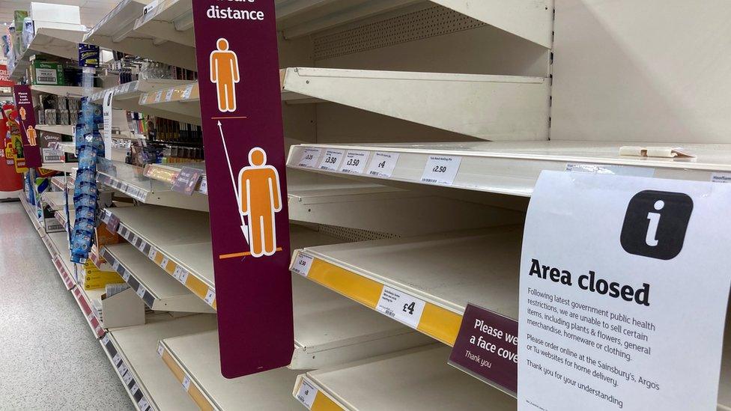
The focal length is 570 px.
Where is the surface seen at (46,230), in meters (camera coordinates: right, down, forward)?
(-3.35, 0.26, 5.96)

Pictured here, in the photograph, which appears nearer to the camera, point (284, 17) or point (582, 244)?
point (582, 244)

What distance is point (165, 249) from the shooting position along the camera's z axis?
2.15 m

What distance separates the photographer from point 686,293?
48 centimetres

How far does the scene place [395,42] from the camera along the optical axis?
1.90 m

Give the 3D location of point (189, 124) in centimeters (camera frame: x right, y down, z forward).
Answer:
(-84, -38, 269)

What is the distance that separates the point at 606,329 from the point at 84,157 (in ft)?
9.57

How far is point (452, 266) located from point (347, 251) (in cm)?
27

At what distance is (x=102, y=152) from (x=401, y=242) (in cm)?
221

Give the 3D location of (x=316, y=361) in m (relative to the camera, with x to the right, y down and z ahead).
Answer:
(-0.11, 0.37, 1.33)

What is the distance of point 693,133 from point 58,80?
5242 millimetres

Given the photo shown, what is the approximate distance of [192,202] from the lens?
2.28 metres

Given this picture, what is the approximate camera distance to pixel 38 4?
445 cm

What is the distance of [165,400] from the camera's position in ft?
7.44

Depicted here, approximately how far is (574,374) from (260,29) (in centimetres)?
97

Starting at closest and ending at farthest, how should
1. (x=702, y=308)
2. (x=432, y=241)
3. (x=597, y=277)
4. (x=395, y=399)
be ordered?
(x=702, y=308)
(x=597, y=277)
(x=395, y=399)
(x=432, y=241)

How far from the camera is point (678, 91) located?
1188mm

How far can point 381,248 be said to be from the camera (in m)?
1.34

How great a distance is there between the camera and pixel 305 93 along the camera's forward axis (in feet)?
3.78

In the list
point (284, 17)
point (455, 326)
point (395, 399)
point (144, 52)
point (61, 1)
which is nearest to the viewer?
point (455, 326)

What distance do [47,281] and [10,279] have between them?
34 cm

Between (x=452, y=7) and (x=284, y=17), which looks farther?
(x=284, y=17)

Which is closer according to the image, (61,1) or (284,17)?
(284,17)
